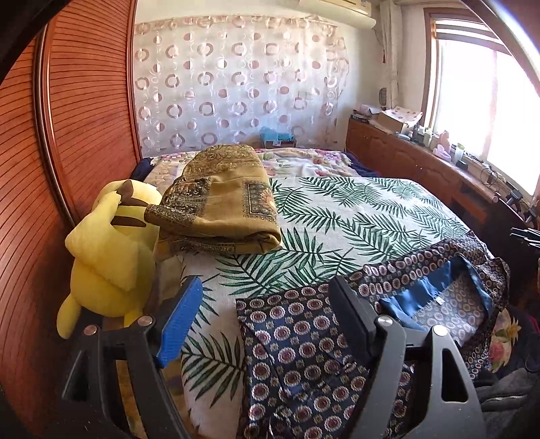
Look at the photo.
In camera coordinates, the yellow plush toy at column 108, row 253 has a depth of 12.2 in.
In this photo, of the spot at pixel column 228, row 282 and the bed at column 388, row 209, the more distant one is the bed at column 388, row 209.
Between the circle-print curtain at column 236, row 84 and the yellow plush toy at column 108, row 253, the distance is 71.8 in.
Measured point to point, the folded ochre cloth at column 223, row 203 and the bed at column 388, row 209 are 13.0 in apart.
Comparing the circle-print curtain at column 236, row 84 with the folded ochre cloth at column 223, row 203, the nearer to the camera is the folded ochre cloth.
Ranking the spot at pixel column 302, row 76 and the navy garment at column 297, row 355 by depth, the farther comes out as the spot at pixel column 302, row 76.
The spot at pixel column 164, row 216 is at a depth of 8.7 in.
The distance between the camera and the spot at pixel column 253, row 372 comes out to 5.5 in.
